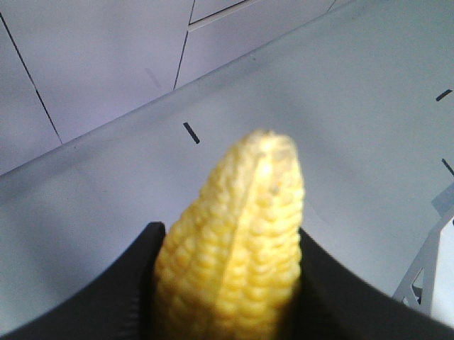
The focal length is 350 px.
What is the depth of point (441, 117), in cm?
165.2
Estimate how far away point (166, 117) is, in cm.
133.1
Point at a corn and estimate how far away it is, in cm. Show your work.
Position in the image: (228, 265)
Endpoints: (169, 233), (299, 239)
Apparent size = √((299 - 169)² + (239 - 233)²) = 130 px
Actual size ≈ 3.5 cm
Distance = focal length × actual size / apparent size = 350 × 3.5 / 130 = 9.4 cm
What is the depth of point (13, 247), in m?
1.06
